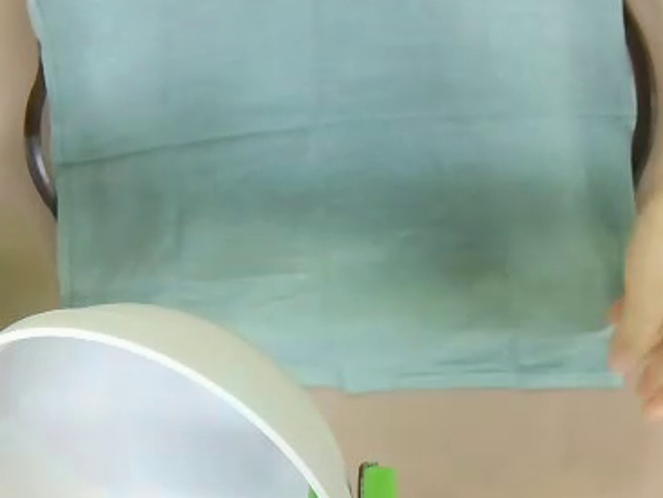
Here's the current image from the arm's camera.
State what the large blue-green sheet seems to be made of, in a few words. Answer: Woven fabric
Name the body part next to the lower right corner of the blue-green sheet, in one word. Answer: Hand
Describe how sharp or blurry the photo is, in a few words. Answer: Soft and somewhat blurry
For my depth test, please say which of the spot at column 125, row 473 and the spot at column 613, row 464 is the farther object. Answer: the spot at column 613, row 464
